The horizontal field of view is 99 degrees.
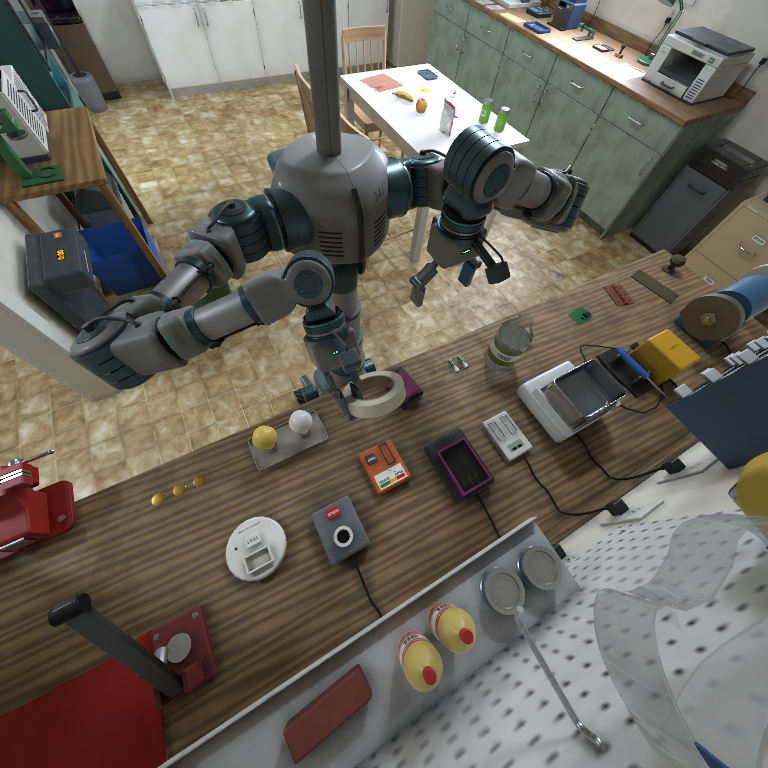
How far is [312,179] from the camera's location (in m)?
0.66

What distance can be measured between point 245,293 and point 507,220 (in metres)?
3.12

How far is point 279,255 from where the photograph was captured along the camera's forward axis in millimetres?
2533

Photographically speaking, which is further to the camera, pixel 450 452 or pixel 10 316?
pixel 10 316

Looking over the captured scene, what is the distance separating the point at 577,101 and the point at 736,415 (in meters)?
3.26

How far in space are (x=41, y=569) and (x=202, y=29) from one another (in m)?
4.76

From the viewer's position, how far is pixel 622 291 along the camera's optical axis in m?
1.29

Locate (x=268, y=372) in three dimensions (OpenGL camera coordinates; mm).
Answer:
(-716, 71, -2036)

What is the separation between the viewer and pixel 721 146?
2348mm

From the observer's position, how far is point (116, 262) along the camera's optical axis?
204.6 cm

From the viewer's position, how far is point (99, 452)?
173.7 cm

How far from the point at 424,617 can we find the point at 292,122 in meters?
4.49

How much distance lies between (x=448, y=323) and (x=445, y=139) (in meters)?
1.14

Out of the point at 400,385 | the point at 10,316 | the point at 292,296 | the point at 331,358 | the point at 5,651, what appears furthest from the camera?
the point at 10,316

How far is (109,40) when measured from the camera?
338.7cm

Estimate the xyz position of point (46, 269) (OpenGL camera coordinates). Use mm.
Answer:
(-1499, 509, -1460)

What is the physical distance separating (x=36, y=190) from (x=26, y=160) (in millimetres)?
247

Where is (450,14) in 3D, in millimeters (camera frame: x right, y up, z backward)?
(670, 3721, -3309)

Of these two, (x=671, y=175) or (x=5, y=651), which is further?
(x=671, y=175)

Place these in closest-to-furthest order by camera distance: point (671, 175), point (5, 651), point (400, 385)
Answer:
point (400, 385), point (5, 651), point (671, 175)

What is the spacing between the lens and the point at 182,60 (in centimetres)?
334.6

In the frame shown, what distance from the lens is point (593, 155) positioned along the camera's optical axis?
266.8 centimetres

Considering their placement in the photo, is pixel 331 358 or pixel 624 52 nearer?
pixel 331 358
